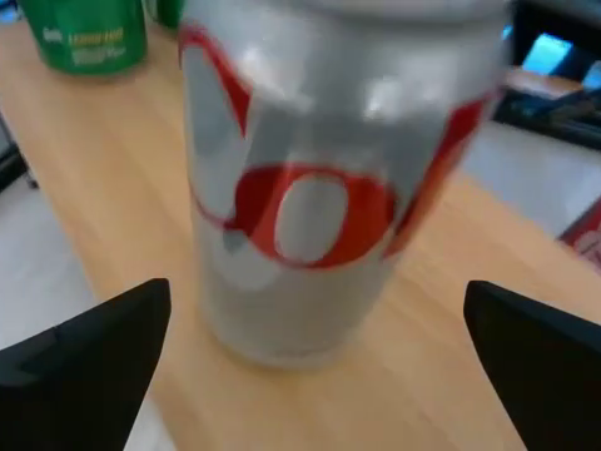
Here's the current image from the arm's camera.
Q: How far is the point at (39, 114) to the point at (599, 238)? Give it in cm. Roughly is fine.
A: 40 cm
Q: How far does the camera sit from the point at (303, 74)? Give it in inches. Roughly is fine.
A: 3 in
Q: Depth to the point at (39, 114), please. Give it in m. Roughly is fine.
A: 0.22 m
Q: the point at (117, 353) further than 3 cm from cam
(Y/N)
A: Y
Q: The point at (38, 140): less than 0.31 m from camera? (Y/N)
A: Y
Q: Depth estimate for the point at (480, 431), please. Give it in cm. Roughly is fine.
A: 14 cm
